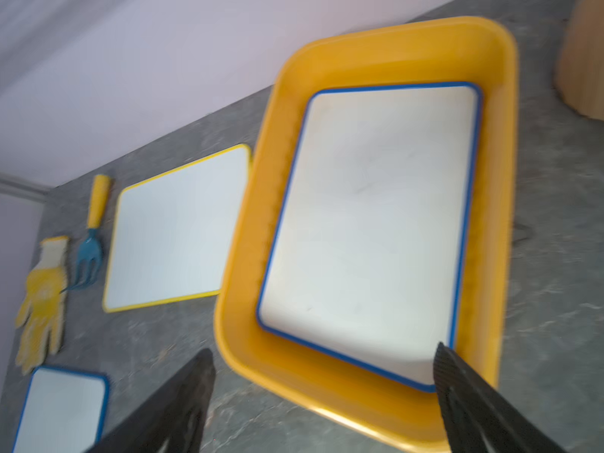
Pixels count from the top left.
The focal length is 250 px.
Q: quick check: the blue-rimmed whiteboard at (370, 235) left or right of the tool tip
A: right
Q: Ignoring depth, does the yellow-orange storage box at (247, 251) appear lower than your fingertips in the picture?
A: no
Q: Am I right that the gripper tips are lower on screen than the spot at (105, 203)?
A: yes
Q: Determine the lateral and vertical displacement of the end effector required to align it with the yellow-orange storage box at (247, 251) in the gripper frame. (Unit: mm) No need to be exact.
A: 90 left, then 74 down
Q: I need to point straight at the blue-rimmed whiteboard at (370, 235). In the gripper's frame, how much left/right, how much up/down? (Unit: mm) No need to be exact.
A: 51 right, then 54 down
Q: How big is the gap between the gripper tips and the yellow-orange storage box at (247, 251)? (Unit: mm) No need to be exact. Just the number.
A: 220
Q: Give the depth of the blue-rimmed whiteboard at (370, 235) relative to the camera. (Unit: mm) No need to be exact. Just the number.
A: 287
